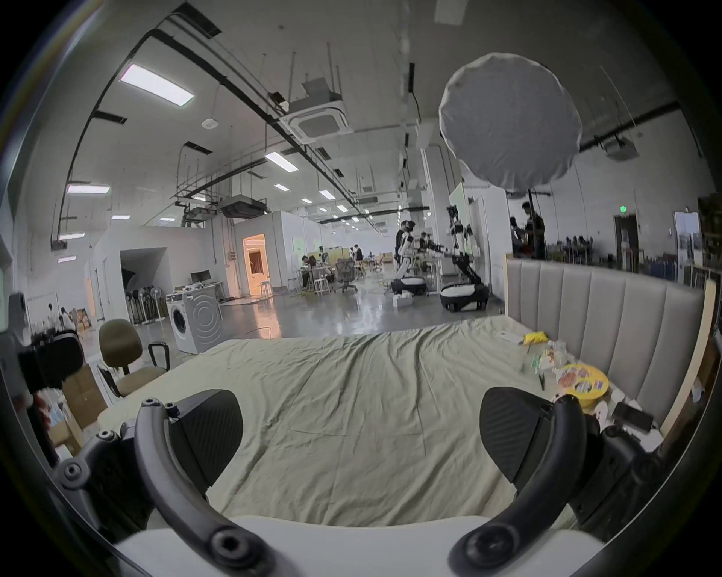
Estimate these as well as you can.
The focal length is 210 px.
### i need the depth for the spot at pixel (460, 256)
[a] 1.83 m
[b] 2.70 m
[c] 3.98 m
[d] 5.85 m
b

### What's the camera's distance to the spot at pixel (211, 322)?
[a] 1.51 m
[b] 0.93 m
[c] 0.57 m
[d] 2.45 m
d

### Work out how far the spot at pixel (202, 266) is from the camera's viewpoint.
[a] 11.46 m
[b] 6.46 m
[c] 3.65 m
[d] 2.06 m
b

### Check the photo: how much farther is the spot at pixel (208, 243) than the spot at pixel (283, 376)?
[a] 9.99 m
[b] 5.94 m
b

### nearer the camera? the spot at pixel (398, 377) or the spot at pixel (487, 191)
[a] the spot at pixel (487, 191)
[b] the spot at pixel (398, 377)
b

